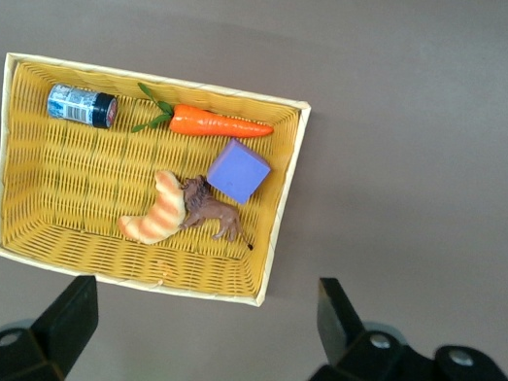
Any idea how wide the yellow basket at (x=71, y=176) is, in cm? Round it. That'd be about 38 centimeters.
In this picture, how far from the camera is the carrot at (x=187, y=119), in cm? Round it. Roughly 51 centimeters from the viewpoint.
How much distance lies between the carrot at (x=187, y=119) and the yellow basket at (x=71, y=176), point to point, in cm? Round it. Around 20 centimeters.
